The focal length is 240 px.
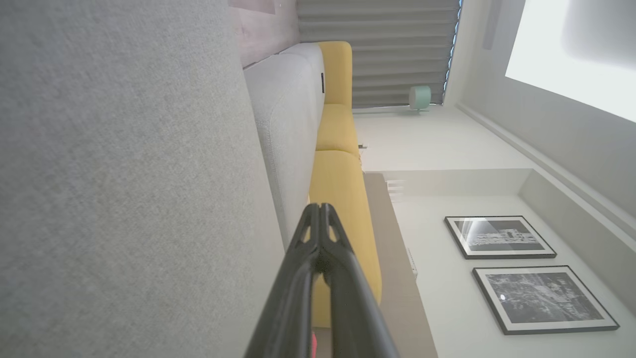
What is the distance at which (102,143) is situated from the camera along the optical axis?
0.414ft

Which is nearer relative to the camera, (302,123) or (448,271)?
(302,123)

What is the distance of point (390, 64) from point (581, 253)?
9.859 ft

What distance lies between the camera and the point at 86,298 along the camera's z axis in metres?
0.118

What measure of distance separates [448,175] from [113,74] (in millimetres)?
2323

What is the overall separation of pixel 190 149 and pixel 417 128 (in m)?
3.124

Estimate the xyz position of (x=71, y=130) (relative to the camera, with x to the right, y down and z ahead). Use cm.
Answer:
(-11.8, -2.8, 11.1)

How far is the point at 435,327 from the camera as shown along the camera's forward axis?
4.004 feet

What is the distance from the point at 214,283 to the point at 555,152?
2.873 meters

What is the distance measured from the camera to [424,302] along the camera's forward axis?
4.428 feet

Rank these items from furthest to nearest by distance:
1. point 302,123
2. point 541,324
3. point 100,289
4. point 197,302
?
point 541,324, point 302,123, point 197,302, point 100,289

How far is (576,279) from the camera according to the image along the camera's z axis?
1350 mm

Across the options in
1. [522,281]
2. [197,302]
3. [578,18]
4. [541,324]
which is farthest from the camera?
[578,18]

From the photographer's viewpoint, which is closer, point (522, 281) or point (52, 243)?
point (52, 243)

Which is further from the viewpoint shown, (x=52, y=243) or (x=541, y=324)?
(x=541, y=324)

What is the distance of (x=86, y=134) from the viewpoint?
0.387 ft

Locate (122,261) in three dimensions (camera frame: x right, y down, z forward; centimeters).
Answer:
(-11.4, 4.2, 13.8)

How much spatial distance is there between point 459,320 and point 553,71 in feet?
8.028

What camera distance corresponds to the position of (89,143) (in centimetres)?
12.0

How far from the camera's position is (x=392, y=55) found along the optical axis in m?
3.357

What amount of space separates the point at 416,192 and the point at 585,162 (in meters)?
1.275

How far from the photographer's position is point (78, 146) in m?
0.114

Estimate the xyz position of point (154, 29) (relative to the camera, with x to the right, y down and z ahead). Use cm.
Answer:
(-11.4, -11.1, 16.3)
